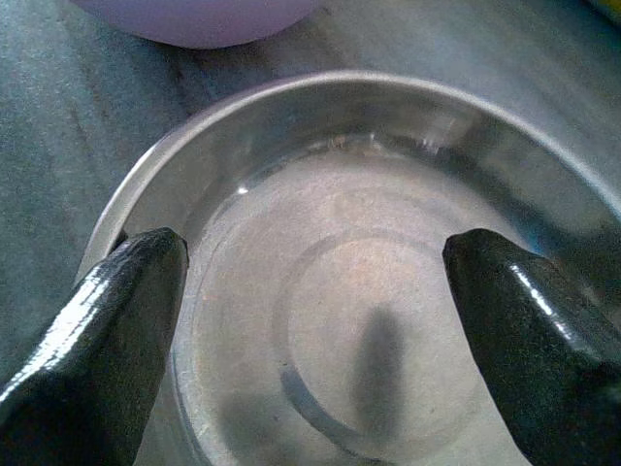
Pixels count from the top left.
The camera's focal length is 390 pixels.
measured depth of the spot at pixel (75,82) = 0.15m
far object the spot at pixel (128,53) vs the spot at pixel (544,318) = the spot at pixel (128,53)
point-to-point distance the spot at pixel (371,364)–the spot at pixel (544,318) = 0.06m
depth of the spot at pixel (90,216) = 0.13m
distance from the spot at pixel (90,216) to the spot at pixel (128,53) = 0.08m
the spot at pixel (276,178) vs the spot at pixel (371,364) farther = the spot at pixel (276,178)
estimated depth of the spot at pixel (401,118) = 0.15m
